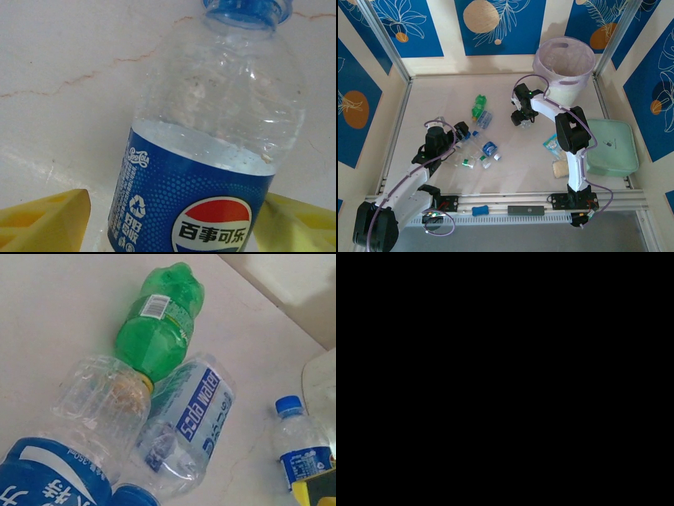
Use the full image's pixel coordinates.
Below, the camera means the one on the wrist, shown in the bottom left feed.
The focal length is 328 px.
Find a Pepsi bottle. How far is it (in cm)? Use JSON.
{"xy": [301, 453], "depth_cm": 36.9}
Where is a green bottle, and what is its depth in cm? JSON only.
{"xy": [160, 320], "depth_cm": 25.6}
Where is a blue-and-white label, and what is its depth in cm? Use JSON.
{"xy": [189, 423], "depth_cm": 23.3}
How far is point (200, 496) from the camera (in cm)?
29.2
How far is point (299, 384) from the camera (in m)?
0.520
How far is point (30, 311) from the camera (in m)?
0.251
